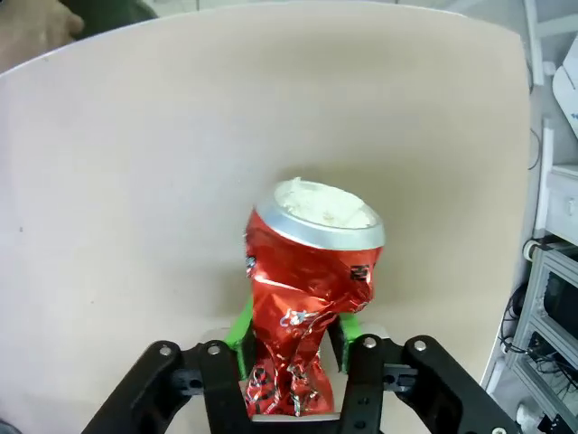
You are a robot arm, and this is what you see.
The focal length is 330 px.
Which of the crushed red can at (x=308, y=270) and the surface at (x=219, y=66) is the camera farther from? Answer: the surface at (x=219, y=66)
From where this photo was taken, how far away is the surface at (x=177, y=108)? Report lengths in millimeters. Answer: 137 mm
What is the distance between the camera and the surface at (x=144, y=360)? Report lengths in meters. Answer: 0.09 m
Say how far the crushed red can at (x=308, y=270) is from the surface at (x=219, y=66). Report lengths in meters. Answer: 0.10 m
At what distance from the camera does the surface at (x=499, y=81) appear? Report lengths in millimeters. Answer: 136 mm
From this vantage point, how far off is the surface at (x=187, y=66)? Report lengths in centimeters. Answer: 13 cm
